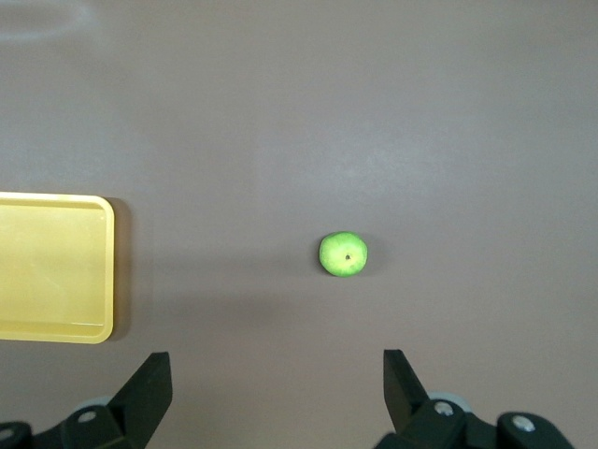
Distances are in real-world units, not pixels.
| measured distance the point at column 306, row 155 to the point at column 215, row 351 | 15 inches |
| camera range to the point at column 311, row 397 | 26 inches |
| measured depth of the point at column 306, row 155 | 25 inches |
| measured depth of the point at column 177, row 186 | 25 inches |
